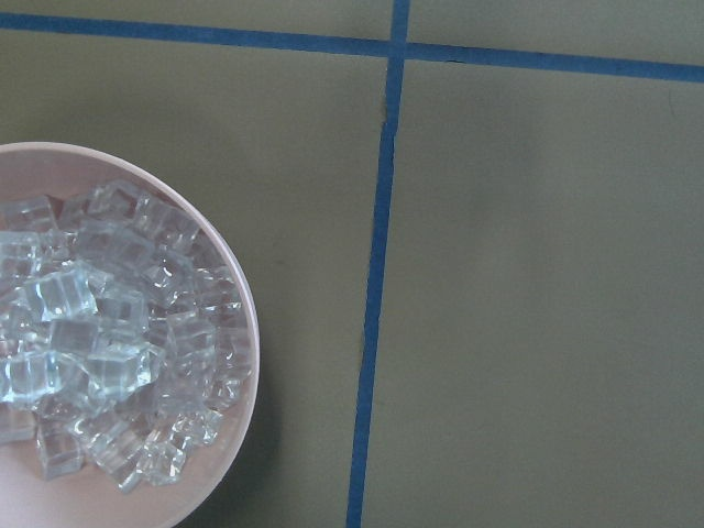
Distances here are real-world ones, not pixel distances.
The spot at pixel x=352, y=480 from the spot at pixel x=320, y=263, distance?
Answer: ~0.147 metres
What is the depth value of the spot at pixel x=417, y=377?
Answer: ~0.334 metres
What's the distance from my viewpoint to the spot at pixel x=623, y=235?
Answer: ~0.323 metres
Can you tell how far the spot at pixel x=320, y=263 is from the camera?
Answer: ~0.330 metres
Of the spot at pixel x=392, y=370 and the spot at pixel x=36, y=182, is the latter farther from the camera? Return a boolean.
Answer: false
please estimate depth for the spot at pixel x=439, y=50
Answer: ~0.318 metres
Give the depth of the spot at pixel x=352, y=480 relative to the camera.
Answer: ~0.339 metres
